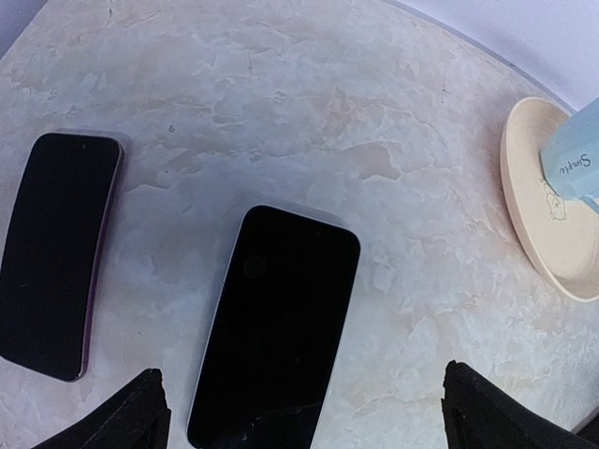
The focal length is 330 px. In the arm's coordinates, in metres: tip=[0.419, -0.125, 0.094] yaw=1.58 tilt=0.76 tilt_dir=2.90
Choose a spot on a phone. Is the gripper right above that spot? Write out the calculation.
Phone: pixel (49, 270)
Spot straight below the gripper: (272, 359)
Offset right in the picture ~ -0.131 m
Offset up in the picture ~ 0.042 m
Picture right, in the arm's axes = (cos(yaw), sin(yaw)) = (cos(1.58), sin(1.58)) = (-0.009, 1.000)
Picture up, in the arm's axes = (-sin(yaw), cos(yaw)) = (-1.000, -0.009)
Move = offset right * picture right + offset up * picture up = -0.131 * (-0.009, 1.000) + 0.042 * (-1.000, -0.009) = (-0.041, -0.131) m
Target = tip + move = (0.419, -0.125) + (-0.041, -0.131) = (0.378, -0.256) m
Distance to move = sqrt((-0.041)**2 + (-0.131)**2) = 0.137 m
Lined up (within 0.02 m)? 0.137 >= 0.02, so no
